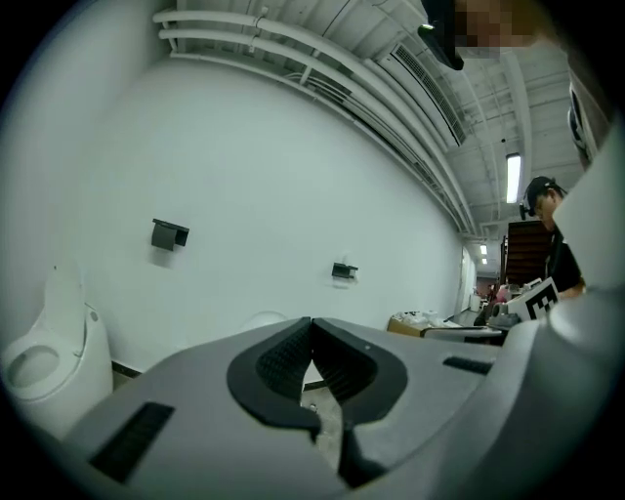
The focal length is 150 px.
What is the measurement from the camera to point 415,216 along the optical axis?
5.659ft

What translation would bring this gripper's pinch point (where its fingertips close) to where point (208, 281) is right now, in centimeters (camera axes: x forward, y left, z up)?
(61.1, 58.9, -14.1)

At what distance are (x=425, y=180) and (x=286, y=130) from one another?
2096 millimetres

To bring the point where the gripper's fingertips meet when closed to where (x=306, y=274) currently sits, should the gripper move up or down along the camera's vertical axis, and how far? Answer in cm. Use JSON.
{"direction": "down", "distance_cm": 13.5}

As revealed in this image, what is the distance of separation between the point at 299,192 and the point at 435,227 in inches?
96.69

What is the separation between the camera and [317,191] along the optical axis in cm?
105.1

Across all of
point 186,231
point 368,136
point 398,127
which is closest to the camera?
point 186,231

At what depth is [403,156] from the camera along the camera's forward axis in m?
1.574

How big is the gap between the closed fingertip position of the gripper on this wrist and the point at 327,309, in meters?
1.046

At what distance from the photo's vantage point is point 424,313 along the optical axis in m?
1.534

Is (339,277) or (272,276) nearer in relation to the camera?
(272,276)

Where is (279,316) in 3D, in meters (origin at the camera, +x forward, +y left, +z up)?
(0.598, 0.138, -0.303)

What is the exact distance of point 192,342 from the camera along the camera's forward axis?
2.123 feet

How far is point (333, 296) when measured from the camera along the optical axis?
109.0cm

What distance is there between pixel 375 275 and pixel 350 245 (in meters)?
0.424

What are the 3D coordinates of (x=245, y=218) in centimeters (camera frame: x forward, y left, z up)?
(82.6, 39.3, 17.4)

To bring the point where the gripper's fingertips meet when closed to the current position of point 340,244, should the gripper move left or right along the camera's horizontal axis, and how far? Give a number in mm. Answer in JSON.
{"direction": "right", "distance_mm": 215}

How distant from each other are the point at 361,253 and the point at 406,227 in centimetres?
86.1

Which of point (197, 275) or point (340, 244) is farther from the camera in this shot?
point (340, 244)

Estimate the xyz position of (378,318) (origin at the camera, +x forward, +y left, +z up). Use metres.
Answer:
(1.333, -0.677, -0.727)

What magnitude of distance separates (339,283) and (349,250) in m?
0.278

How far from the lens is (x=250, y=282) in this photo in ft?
2.717

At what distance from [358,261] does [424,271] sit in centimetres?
140.5

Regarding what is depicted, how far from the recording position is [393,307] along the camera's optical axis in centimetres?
144.7

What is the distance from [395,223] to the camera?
1489 millimetres

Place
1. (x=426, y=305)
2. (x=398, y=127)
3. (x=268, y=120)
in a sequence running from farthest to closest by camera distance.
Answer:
(x=426, y=305)
(x=398, y=127)
(x=268, y=120)

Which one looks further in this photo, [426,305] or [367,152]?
[426,305]
